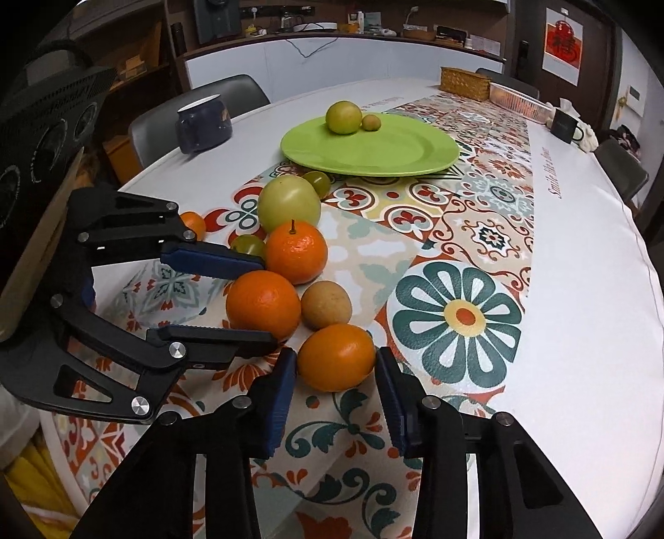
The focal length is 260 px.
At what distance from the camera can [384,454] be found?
103mm

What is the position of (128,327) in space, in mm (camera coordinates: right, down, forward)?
(-164, 33, 151)

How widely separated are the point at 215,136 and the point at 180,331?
375mm

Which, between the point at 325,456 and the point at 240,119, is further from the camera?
the point at 240,119

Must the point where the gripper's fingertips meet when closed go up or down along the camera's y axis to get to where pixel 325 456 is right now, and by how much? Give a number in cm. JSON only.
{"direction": "down", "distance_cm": 4.7}

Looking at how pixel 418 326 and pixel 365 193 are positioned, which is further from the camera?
pixel 365 193

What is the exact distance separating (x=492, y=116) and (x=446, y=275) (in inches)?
24.25

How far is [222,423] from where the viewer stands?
64mm

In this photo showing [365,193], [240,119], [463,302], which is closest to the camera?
[463,302]

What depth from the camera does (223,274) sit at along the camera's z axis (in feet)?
0.44

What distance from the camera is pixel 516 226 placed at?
0.20 m

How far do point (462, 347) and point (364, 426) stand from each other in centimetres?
7.2

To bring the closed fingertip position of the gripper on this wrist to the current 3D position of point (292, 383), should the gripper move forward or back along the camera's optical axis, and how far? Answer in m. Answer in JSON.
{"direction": "back", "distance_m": 0.025}

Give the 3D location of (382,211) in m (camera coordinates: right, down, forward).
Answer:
(0.039, -0.062, 0.207)

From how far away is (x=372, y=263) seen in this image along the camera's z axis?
17.4 centimetres

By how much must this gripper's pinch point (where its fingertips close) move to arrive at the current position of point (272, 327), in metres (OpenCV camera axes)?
(-0.032, -0.016, -0.008)

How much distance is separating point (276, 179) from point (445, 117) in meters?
0.43

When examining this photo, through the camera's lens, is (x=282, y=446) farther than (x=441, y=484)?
Yes

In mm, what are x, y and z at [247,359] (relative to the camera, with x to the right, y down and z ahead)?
(-51, 42, 136)

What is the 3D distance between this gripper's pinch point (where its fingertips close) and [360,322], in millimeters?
27

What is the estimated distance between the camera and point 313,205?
0.17 m

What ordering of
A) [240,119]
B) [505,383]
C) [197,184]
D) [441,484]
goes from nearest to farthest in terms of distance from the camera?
[441,484]
[505,383]
[197,184]
[240,119]

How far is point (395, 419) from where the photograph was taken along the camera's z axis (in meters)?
0.07

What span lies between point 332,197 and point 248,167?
13.3 centimetres

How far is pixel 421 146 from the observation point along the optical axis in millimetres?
278

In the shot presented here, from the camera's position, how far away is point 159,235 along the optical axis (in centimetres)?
10.9
